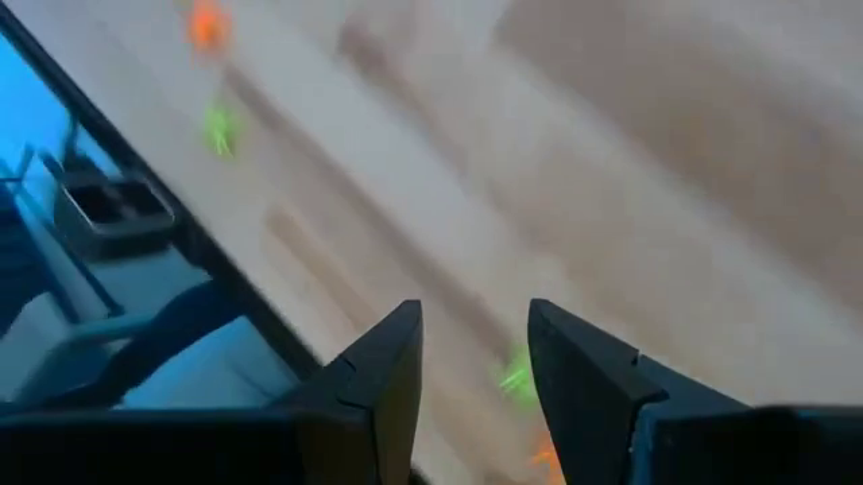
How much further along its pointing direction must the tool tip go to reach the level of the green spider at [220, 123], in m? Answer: 0.160 meters.
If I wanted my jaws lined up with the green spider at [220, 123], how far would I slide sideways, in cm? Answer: Left by 13.6 centimeters.
